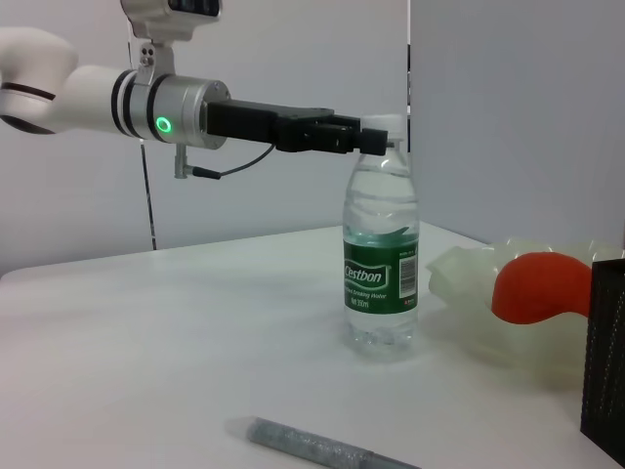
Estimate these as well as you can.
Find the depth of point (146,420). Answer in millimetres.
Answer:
402
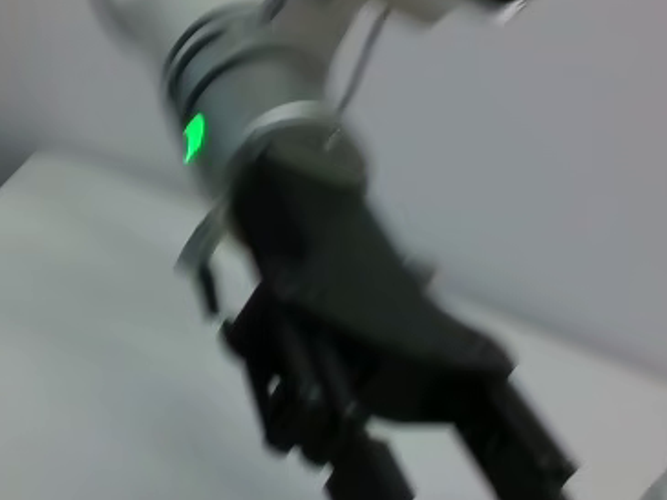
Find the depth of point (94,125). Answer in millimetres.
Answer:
788
